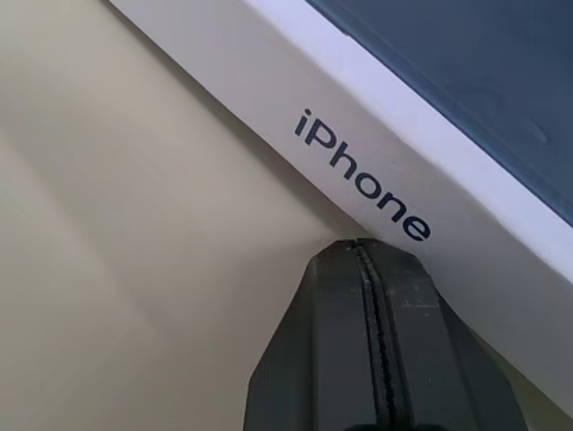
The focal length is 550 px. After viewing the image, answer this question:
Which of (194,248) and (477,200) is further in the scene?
(194,248)

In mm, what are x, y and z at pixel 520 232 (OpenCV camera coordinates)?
(32, 2, 74)

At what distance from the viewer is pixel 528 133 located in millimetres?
82

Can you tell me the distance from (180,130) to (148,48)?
0.064 feet

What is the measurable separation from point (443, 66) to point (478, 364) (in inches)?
1.78

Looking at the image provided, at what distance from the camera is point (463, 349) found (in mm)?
66

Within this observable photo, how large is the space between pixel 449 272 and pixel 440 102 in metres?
0.03

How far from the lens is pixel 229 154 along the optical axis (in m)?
0.11

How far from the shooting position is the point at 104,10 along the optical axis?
0.367 ft

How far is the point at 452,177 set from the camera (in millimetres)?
75

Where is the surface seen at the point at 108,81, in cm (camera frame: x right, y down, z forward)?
(-3.4, -2.6, 10.6)

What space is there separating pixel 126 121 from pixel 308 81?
40 millimetres

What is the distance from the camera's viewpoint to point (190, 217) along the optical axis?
0.326 ft

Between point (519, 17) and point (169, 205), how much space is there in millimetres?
70

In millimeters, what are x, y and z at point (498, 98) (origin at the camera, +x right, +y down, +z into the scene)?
(33, -18, 84)

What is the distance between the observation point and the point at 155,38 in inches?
3.83

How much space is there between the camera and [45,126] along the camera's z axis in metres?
0.10

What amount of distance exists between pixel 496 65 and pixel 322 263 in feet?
0.14

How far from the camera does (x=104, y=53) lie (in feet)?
0.36

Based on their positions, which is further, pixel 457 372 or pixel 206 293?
pixel 206 293
